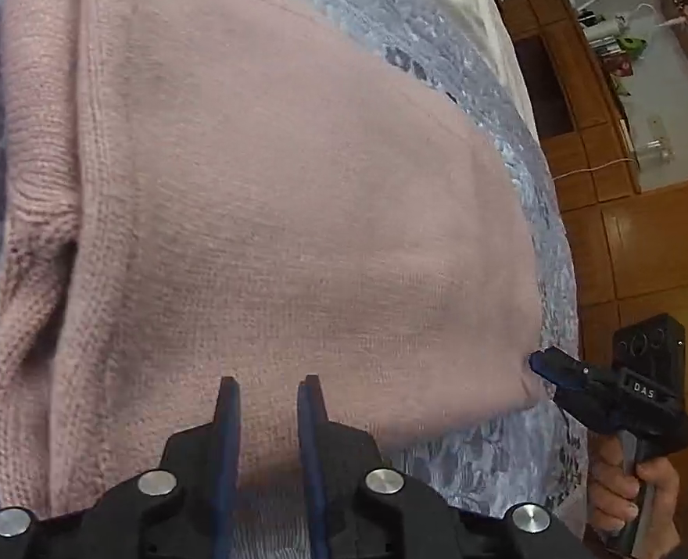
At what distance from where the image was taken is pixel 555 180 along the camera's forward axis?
176.7 centimetres

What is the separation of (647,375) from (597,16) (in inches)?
94.87

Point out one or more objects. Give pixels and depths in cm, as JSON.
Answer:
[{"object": "folded pink knitted sweater", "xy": [269, 173], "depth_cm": 17.3}]

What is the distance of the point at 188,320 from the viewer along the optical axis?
0.438ft

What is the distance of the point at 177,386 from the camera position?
4.99 inches

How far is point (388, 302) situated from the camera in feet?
0.723

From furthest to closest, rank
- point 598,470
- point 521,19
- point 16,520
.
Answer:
point 521,19
point 598,470
point 16,520

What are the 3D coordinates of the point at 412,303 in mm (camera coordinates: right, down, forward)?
(34, 12, 237)

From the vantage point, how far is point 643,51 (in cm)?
208.4

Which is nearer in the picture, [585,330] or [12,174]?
[12,174]

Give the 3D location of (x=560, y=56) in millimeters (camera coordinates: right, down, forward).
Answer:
(990, -951, 1804)

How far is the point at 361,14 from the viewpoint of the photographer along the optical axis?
0.363 meters

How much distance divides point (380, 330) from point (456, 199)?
13.8 cm

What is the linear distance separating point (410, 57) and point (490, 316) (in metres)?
0.244

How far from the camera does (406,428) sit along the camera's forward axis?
0.212m

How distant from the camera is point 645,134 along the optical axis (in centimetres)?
206.8

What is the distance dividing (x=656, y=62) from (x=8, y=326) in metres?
2.936

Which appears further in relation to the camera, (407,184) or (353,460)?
(407,184)
